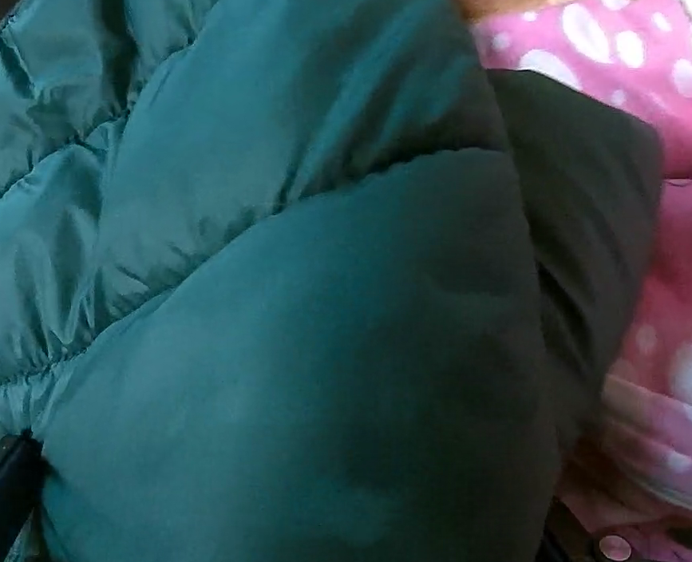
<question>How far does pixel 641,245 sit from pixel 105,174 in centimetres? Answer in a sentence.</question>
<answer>distance from pixel 105,174 to pixel 641,245 is roughly 10.7 centimetres</answer>
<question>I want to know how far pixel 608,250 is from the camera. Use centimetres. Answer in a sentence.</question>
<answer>The scene depth at pixel 608,250 is 8.3 centimetres.</answer>
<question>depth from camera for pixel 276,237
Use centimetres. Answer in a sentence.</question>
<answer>The estimated depth of pixel 276,237 from the camera is 6.4 centimetres.</answer>
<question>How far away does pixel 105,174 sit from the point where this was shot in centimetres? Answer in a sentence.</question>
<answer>Pixel 105,174 appears at a camera distance of 8.4 centimetres.</answer>
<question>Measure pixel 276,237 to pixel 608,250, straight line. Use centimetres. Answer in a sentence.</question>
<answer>The Euclidean distance from pixel 276,237 to pixel 608,250 measures 6.2 centimetres.</answer>
